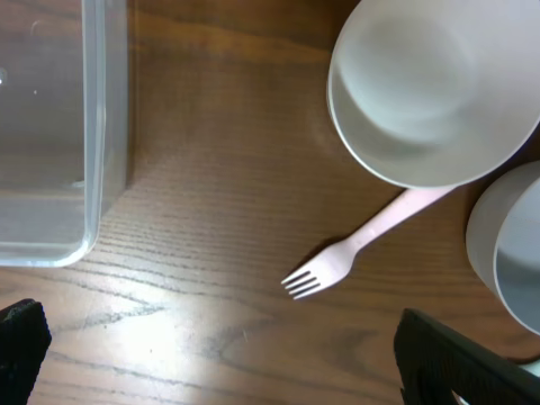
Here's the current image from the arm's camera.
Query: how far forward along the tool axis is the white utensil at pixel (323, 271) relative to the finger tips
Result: 14.3 centimetres
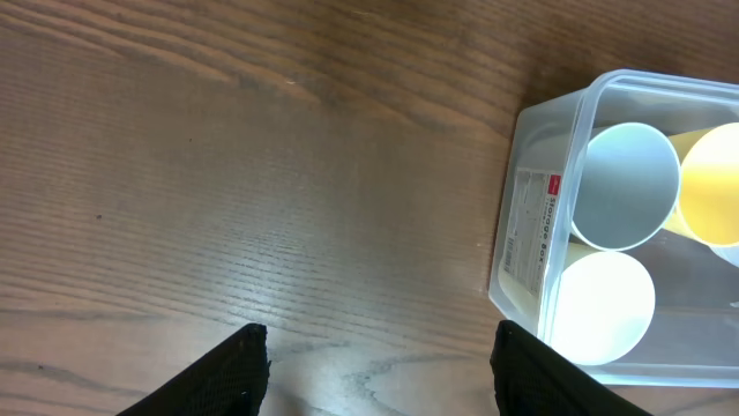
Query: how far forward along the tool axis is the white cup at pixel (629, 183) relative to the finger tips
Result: 15.9 centimetres
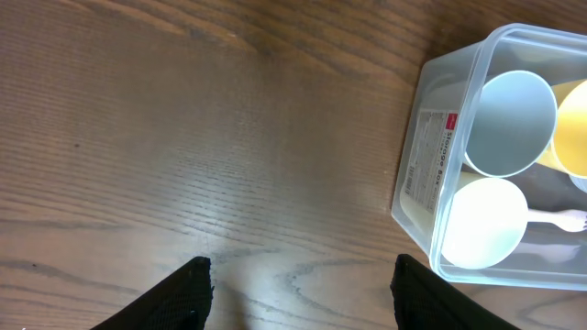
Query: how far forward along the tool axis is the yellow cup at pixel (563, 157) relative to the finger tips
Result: 13.7 centimetres
